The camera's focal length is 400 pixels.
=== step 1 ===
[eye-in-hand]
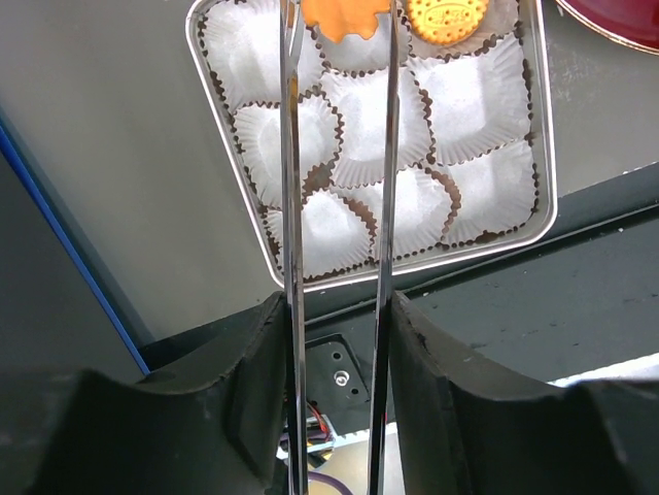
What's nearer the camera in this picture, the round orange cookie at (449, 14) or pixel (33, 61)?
The round orange cookie at (449, 14).
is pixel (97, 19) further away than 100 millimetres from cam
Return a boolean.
True
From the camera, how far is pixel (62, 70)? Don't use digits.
Two hundred eighty-three millimetres.
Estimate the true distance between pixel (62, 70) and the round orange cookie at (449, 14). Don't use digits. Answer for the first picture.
Two hundred sixty-six millimetres.
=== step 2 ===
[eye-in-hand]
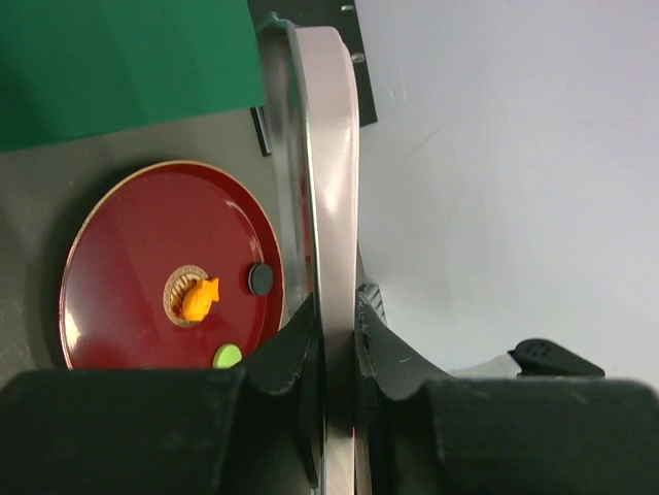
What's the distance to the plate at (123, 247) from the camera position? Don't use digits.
Three hundred ninety-five millimetres.
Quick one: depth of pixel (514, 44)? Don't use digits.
Six hundred thirty-five millimetres.
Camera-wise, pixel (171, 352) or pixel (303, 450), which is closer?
Pixel (303, 450).
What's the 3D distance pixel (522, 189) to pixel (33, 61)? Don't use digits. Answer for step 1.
Three hundred fifty-one millimetres.
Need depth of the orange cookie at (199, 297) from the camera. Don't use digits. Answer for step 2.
Four hundred fifty-six millimetres.
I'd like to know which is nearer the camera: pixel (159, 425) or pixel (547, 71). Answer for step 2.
Pixel (159, 425).
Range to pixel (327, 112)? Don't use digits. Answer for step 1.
Two hundred fifty millimetres.
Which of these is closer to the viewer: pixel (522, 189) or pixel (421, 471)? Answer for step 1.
Pixel (421, 471).
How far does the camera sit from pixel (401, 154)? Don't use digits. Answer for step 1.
Two hundred fifty-nine millimetres.
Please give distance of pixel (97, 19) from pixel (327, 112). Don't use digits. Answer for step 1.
One hundred seventy-two millimetres.
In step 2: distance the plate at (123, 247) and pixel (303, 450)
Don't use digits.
Three hundred eighty-three millimetres.
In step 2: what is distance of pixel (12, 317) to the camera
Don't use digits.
Three hundred fifteen millimetres.
